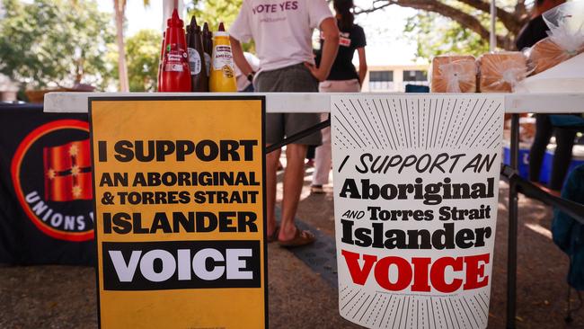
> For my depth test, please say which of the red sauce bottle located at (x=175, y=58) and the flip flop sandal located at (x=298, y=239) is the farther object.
The flip flop sandal
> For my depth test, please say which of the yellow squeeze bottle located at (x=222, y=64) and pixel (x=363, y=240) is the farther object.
The yellow squeeze bottle located at (x=222, y=64)
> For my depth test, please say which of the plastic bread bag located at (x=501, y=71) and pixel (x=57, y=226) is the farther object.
Pixel (x=57, y=226)
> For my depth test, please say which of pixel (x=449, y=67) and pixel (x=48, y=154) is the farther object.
Pixel (x=48, y=154)
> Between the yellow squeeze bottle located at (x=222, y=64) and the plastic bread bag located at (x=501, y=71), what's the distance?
0.78 m
